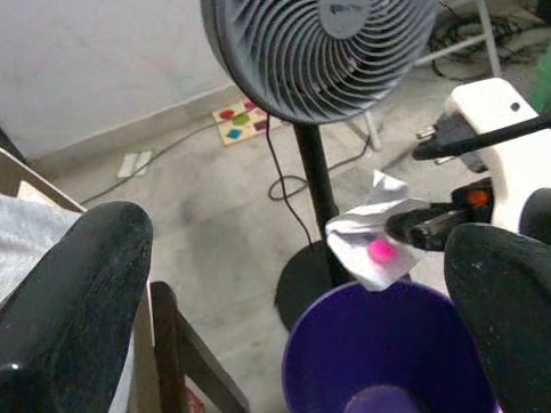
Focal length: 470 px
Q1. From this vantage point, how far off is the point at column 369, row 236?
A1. 0.354 m

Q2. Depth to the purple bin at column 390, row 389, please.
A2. 0.856 m

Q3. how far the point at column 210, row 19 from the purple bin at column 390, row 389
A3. 0.711 m

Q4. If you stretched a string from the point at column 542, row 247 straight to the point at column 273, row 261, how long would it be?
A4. 1.026 m

